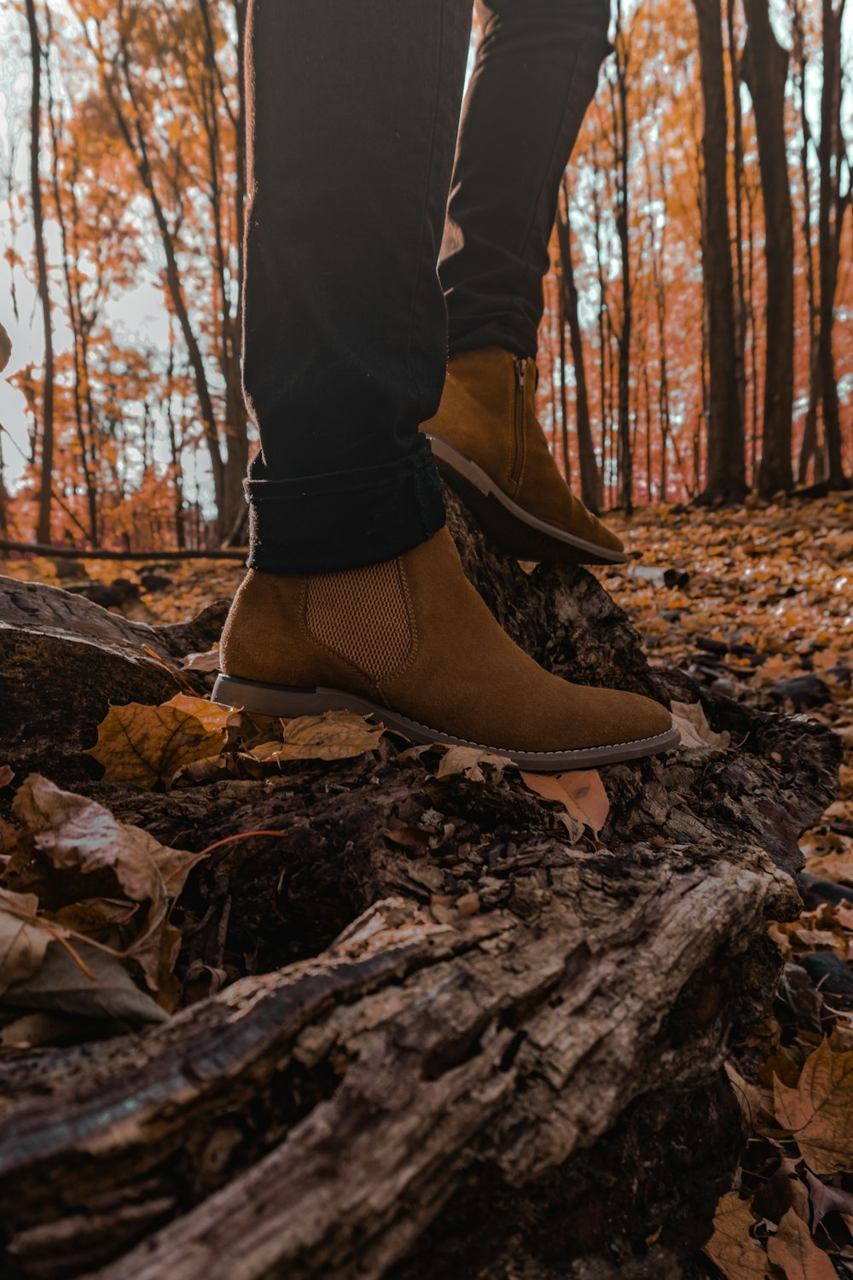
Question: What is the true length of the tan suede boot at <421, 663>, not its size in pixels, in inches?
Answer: 11.4 inches

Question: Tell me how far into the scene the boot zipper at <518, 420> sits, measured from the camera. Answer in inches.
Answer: 27.8 inches

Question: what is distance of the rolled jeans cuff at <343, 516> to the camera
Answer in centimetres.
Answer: 50.9 centimetres

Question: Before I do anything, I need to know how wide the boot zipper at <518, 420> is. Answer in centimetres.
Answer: 0.8 centimetres

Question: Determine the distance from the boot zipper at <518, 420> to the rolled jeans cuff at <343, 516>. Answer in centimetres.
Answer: 25.5 centimetres

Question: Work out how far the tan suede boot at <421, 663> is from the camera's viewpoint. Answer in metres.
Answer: 0.531 metres

